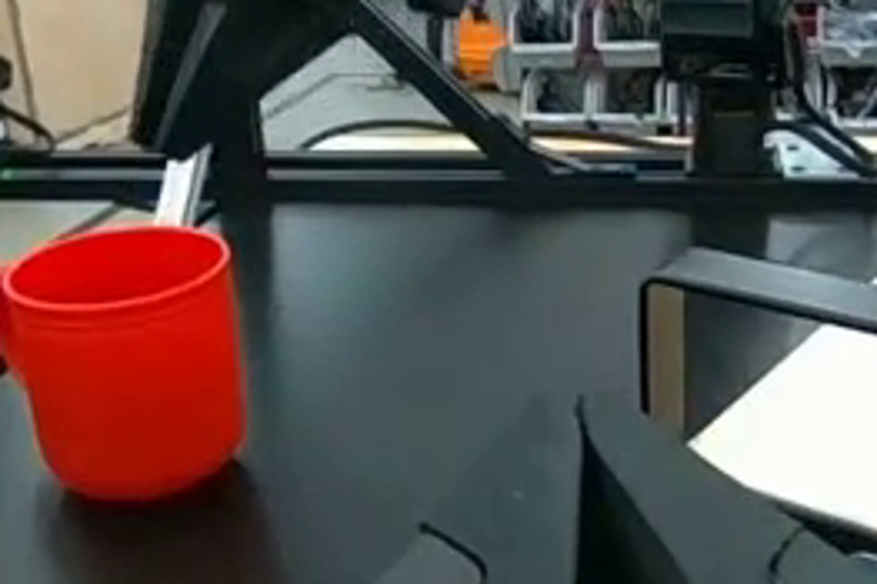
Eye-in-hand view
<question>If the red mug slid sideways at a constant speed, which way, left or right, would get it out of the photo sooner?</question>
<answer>left</answer>
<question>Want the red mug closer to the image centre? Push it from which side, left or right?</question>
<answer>left</answer>
